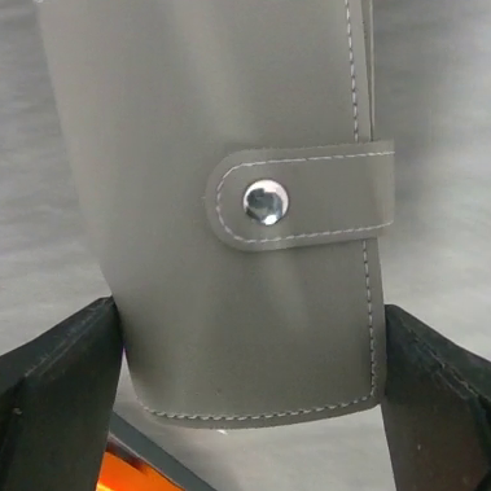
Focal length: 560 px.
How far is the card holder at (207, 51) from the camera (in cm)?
12.0
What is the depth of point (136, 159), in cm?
11.7
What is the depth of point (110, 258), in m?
0.12
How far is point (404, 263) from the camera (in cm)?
17.4
